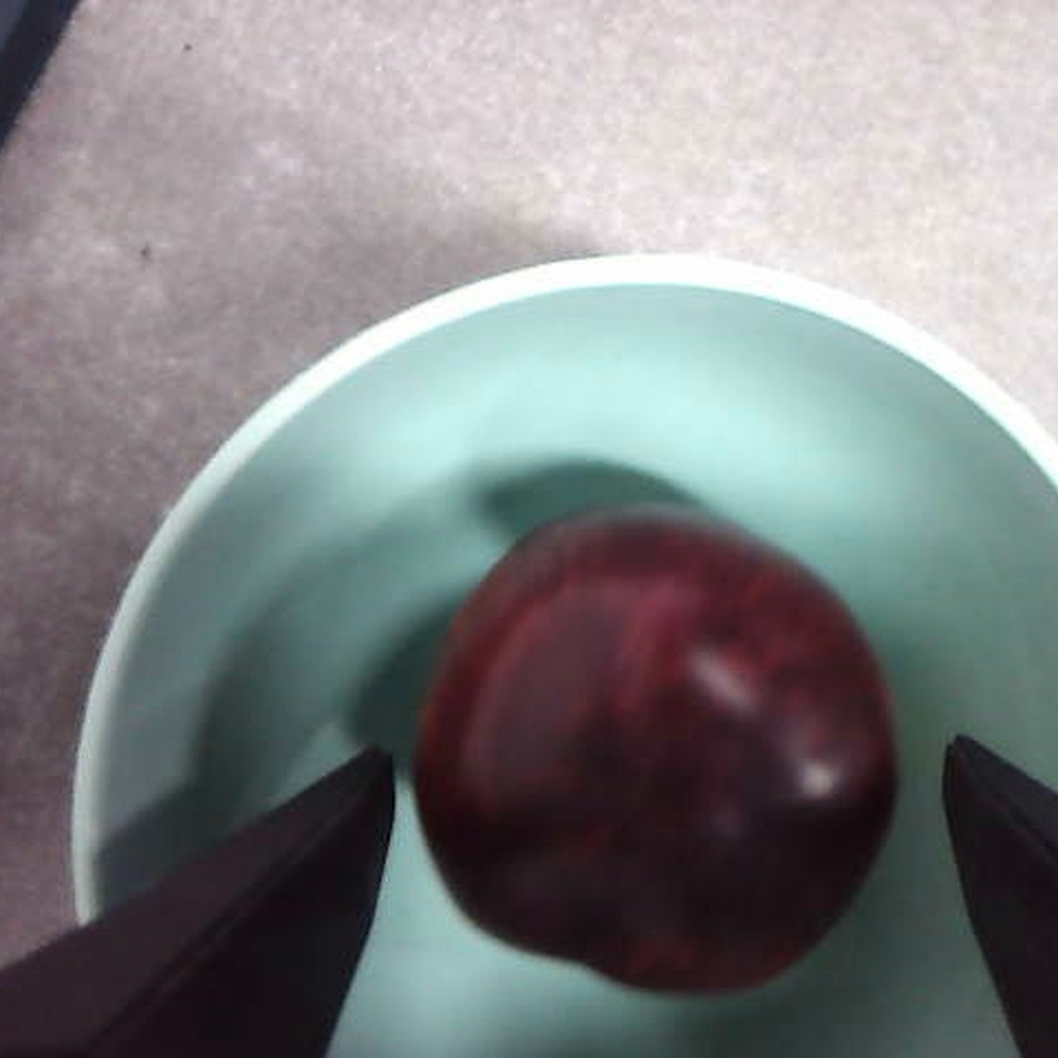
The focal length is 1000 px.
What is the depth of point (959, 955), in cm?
13.4
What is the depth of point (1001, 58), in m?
0.179
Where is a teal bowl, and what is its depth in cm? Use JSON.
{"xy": [613, 276], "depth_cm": 11.1}
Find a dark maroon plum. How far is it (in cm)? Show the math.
Location: (657, 664)
Edges: (436, 673), (886, 827)
Apparent size = sqrt((886 - 436)**2 + (827 - 673)**2) = 476 px
Physical size ~ 5.5 cm
Depth = focal length * physical size / apparent size = 1000 * 5.5 / 476 = 11.6 cm
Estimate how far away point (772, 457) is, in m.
0.150
